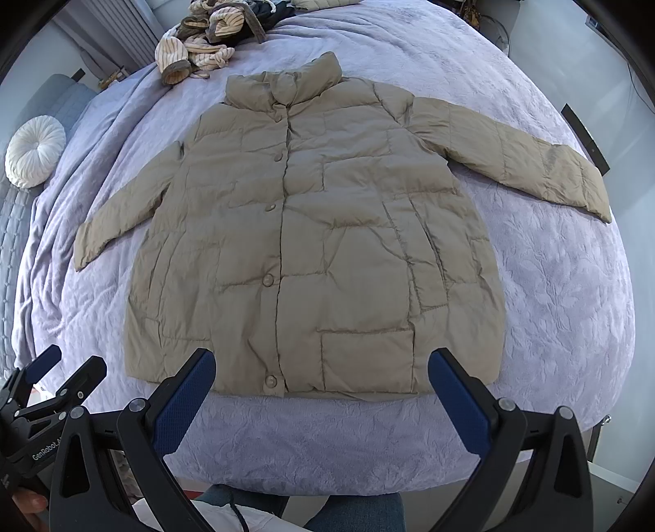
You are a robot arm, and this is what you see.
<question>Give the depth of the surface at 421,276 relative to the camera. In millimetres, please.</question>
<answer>Around 270 mm.</answer>
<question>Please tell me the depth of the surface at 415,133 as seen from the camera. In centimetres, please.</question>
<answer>Around 32 cm.</answer>
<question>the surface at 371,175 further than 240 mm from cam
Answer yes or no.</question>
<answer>Yes.</answer>
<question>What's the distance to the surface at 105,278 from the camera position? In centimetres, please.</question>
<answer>Around 42 cm.</answer>
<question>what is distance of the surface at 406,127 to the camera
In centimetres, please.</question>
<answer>Around 33 cm.</answer>
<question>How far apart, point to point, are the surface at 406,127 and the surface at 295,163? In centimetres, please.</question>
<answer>Around 18 cm.</answer>
